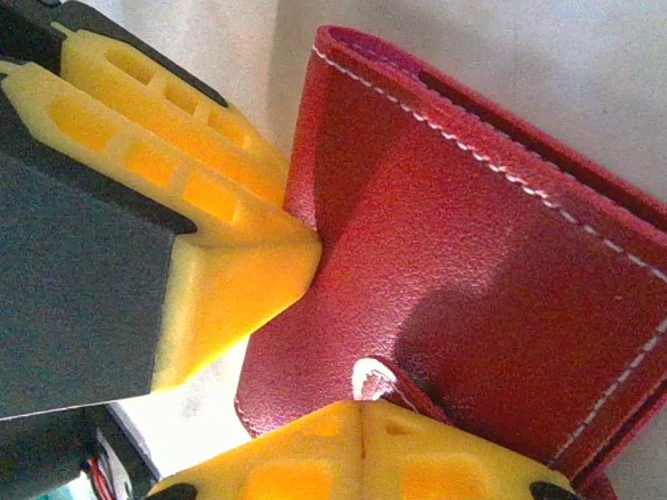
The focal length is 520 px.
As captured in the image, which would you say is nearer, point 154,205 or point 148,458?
point 154,205

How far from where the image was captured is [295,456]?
0.237 feet

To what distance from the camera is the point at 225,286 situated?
3.49 inches

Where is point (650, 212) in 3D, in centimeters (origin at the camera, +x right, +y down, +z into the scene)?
(4.1, -0.5, 6.6)

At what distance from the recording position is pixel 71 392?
0.306 feet

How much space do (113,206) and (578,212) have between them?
0.063 m

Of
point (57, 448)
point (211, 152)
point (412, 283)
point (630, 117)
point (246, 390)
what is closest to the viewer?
point (630, 117)

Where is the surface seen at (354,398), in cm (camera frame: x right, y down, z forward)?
(0.4, 3.0, 10.7)

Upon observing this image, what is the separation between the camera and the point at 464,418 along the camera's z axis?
3.38 inches

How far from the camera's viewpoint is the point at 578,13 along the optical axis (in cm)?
6.9

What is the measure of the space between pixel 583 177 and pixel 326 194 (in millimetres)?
47

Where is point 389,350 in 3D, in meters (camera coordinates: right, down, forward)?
(0.010, 0.018, 0.097)

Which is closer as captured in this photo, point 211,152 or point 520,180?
point 520,180

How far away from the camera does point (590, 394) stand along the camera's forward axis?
69 mm

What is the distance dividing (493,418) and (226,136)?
3.27 inches

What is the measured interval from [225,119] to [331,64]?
0.040 m

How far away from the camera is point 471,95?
83mm

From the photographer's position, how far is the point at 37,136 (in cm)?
7.4

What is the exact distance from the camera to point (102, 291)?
8.2 centimetres

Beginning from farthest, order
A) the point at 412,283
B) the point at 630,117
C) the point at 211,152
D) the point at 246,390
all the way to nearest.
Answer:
1. the point at 246,390
2. the point at 211,152
3. the point at 412,283
4. the point at 630,117

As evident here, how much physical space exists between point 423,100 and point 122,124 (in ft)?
0.166

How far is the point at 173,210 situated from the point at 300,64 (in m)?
0.052

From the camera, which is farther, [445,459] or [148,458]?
[148,458]
